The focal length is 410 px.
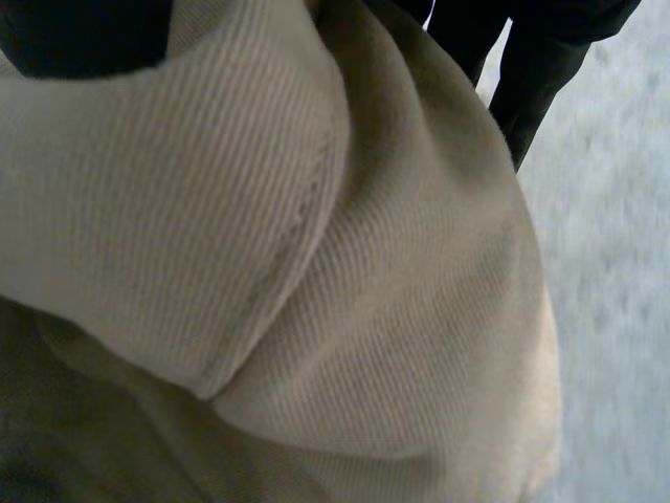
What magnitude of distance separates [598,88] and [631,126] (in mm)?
66

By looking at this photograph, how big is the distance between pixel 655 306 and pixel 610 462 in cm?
17.9

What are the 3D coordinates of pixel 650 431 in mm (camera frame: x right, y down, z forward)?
(335, 192, 430)

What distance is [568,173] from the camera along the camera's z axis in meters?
0.51

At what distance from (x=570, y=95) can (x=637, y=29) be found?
14.7cm

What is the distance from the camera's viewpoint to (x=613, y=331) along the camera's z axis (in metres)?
0.46

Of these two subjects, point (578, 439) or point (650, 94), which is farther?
point (650, 94)

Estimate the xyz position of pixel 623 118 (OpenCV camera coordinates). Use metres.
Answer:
(0.378, -0.167, 0.529)

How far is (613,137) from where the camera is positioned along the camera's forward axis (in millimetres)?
522

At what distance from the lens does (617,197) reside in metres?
0.50

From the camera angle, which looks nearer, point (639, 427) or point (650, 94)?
point (639, 427)

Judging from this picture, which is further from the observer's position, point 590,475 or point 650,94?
point 650,94

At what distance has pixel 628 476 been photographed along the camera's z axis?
1.377 ft

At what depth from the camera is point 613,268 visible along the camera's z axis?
47.7cm

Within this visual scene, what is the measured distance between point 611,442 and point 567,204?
26.7 cm

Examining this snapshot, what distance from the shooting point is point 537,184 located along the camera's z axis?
0.51m

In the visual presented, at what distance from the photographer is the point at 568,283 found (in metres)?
0.47

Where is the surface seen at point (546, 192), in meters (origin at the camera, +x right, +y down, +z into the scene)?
(0.266, -0.069, 0.507)

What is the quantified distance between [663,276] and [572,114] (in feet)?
0.74

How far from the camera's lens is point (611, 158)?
514 millimetres

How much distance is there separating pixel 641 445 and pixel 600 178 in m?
0.30
